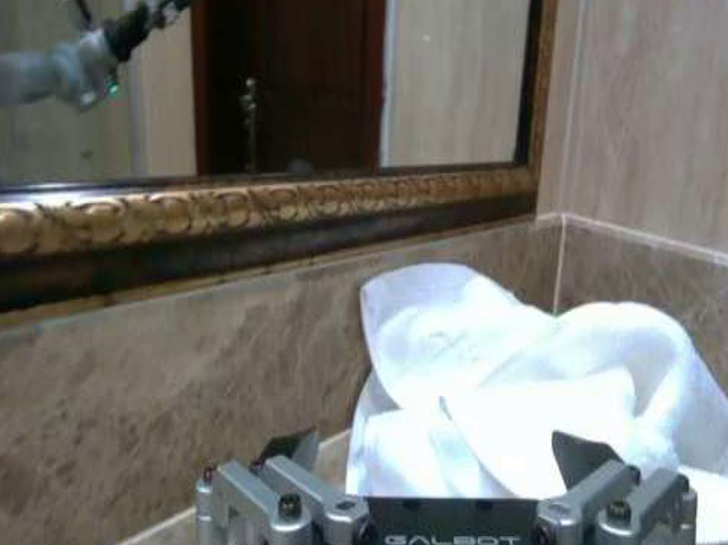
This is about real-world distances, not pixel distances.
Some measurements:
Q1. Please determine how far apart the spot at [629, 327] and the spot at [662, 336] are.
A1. Estimated: 2 cm.

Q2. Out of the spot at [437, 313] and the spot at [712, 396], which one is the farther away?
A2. It's the spot at [437, 313].

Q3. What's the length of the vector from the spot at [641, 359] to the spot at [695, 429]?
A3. Best guess: 5 cm.

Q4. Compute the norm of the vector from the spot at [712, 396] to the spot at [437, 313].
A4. It's about 20 cm.

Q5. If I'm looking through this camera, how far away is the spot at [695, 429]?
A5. The spot at [695, 429] sits about 30 cm away.

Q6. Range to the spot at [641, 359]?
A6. Depth: 31 cm.

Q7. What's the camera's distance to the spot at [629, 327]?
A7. Close to 31 cm.

